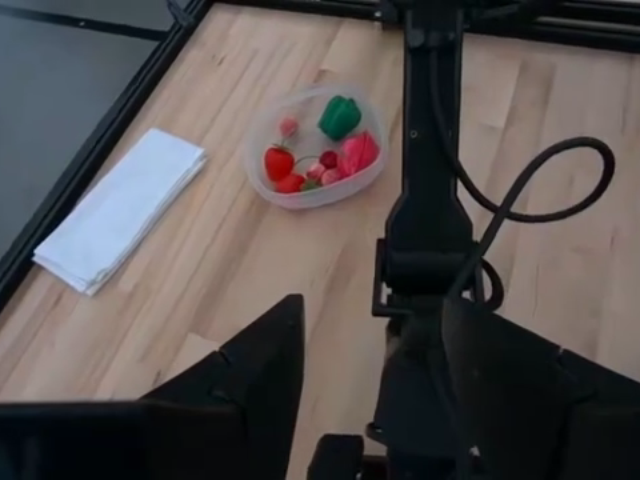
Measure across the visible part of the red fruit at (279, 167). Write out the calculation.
Actual size ≈ 4.1 cm
Edge pixels: (279, 147), (279, 180)
Apparent size = 180 − 147 = 33 px
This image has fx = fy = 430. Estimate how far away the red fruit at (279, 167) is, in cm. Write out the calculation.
Distance = focal length × actual size ÷ apparent size = 430 × 4.1 ÷ 33 = 53.4 cm
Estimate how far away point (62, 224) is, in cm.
56.6
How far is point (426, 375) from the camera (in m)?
0.25
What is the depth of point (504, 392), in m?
0.08
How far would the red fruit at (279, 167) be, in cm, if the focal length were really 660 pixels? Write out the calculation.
Distance = focal length × actual size ÷ apparent size = 660 × 4.1 ÷ 33 = 82.0 cm
